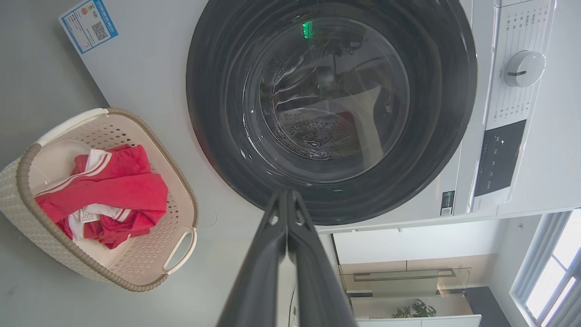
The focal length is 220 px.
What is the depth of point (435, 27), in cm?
27.8
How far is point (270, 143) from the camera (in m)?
0.454
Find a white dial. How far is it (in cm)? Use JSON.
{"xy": [524, 68], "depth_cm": 26.8}
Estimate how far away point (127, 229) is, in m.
0.369
